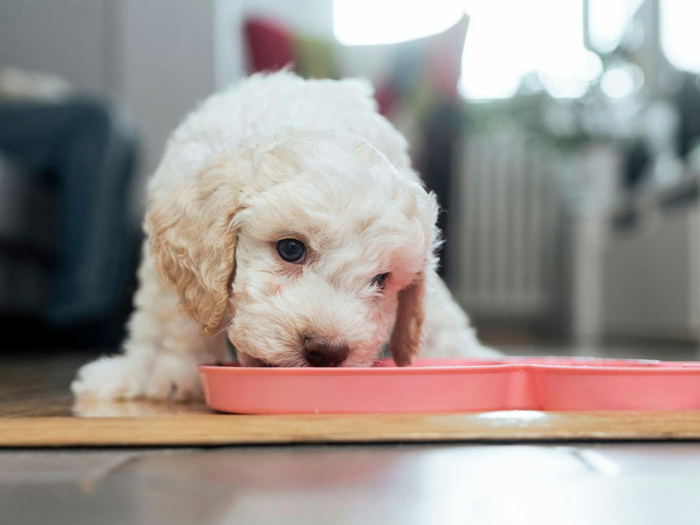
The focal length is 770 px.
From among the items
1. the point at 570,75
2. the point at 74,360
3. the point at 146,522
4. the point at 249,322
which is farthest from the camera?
the point at 570,75

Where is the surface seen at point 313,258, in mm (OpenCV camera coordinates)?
(-65, -7, 1384)

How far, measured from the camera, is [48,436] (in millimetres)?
1031

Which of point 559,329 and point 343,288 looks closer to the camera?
point 343,288

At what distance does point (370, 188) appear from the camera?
133 cm

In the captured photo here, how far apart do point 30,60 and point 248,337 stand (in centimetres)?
507

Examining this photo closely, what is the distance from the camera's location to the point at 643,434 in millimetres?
1024

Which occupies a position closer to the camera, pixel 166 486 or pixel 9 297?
pixel 166 486

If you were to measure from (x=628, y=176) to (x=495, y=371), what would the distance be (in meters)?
5.63

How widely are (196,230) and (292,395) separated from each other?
0.44 meters

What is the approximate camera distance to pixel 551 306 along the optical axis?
6.62 metres

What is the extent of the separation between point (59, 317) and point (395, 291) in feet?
7.57

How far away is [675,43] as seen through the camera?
5.87 m

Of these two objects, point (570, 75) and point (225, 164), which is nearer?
point (225, 164)

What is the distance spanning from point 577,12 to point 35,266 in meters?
5.11

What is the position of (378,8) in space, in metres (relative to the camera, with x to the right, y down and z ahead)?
(0.25, -2.19, 6.64)

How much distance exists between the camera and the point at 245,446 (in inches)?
40.3

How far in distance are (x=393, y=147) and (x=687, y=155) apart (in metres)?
4.56

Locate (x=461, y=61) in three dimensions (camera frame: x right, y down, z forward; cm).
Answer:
(58, -105, 398)

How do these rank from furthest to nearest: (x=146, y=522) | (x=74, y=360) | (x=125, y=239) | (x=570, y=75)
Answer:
1. (x=570, y=75)
2. (x=125, y=239)
3. (x=74, y=360)
4. (x=146, y=522)

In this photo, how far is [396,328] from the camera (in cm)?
163

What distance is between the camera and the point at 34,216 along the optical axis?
3.64m

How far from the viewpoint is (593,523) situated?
82 centimetres
